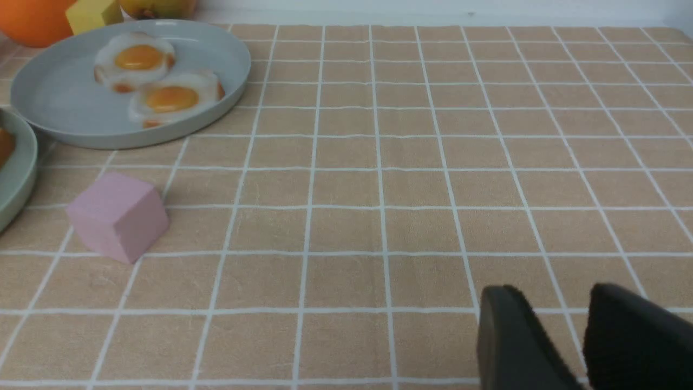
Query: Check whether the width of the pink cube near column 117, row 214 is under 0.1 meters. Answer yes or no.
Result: Yes
